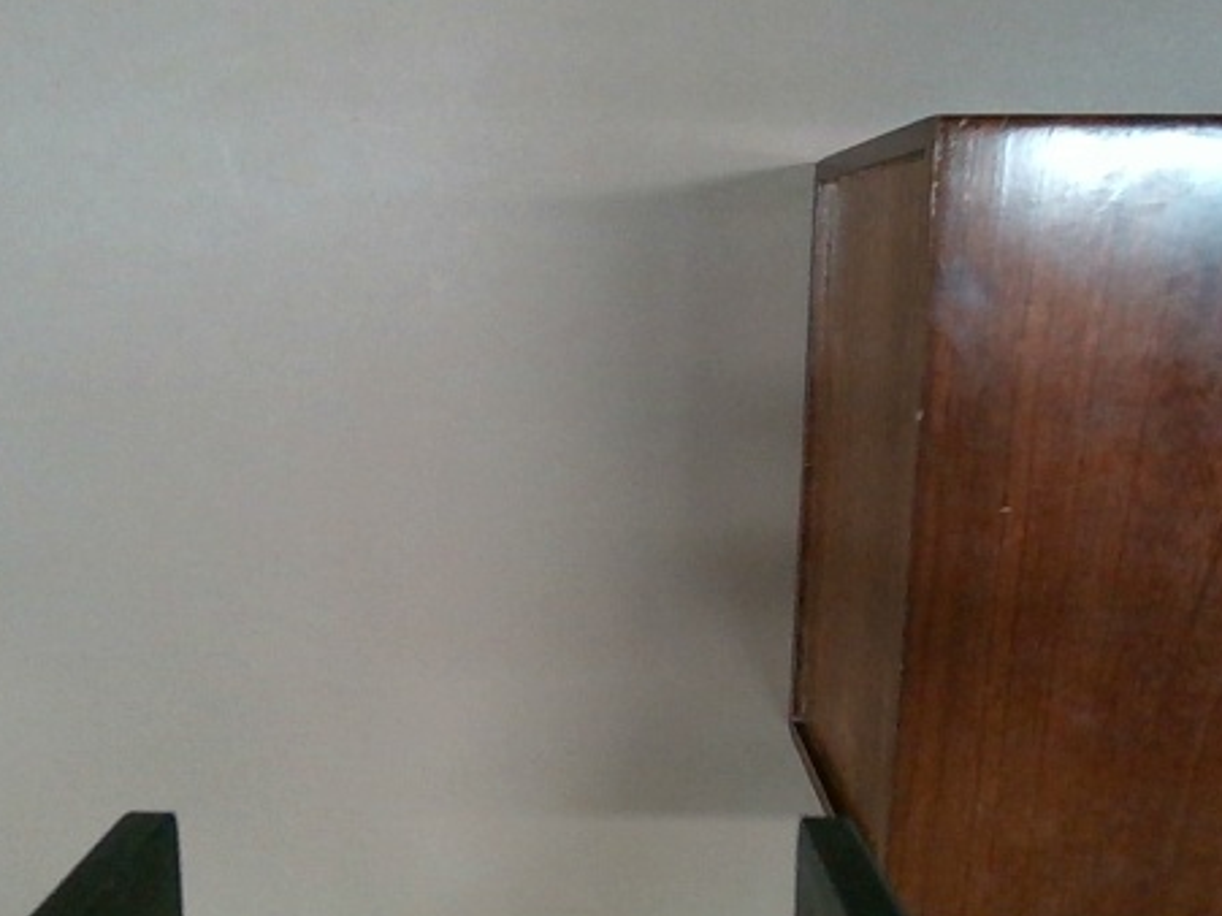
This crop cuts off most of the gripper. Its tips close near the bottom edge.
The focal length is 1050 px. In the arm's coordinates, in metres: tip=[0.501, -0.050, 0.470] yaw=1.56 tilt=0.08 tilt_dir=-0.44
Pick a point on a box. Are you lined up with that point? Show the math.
Box: pixel (1142, 521)
Going straight down, the gripper lands at: (563, 449)
Gap right in the picture ≈ 0.236 m
Gap up in the picture ≈ -0.003 m
Picture right, in the arm's axes = (cos(yaw), sin(yaw)) = (cos(1.56), sin(1.56)) = (0.011, 1.000)
Picture up, in the arm's axes = (-sin(yaw), cos(yaw)) = (-1.000, 0.011)
Move = gap right * picture right + gap up * picture up = 0.236 * (0.011, 1.000) + (-0.003) * (-1.000, 0.011) = (0.006, 0.236) m
New position = tip + move = (0.501, -0.050) + (0.006, 0.236) = (0.507, 0.186) m
Length of the move = sqrt(0.006^2 + 0.236^2) = 0.236 m
Lined up (within 0.02 m)? 0.236 >= 0.02, so no
